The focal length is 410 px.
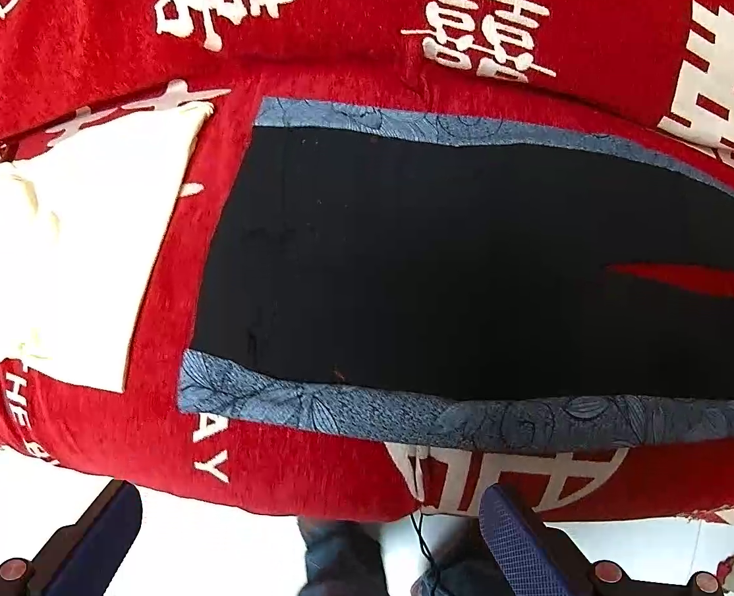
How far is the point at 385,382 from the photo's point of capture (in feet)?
1.062

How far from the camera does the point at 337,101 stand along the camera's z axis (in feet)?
1.575

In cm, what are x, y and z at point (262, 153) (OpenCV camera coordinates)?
(-10.8, -16.3, 41.6)

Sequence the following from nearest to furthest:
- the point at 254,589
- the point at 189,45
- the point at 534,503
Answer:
the point at 534,503 < the point at 189,45 < the point at 254,589

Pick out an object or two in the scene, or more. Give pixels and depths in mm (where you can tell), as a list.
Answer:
- red bed (304, 2)
- pants (469, 272): 360 mm

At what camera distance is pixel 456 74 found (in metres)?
0.483

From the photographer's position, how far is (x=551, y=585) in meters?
0.065

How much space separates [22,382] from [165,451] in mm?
216

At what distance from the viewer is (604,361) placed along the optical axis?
12.76 inches

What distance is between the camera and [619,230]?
1.236 ft

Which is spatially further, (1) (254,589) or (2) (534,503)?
(1) (254,589)

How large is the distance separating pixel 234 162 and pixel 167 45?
0.222 metres

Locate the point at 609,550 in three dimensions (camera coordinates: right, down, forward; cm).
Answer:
(60.8, 55.1, 69.9)

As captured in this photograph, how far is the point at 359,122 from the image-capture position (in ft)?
1.455

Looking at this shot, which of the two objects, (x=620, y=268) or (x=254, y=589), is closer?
(x=620, y=268)

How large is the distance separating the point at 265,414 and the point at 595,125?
1.804 feet

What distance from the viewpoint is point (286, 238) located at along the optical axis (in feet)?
1.221

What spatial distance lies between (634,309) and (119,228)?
0.546 meters
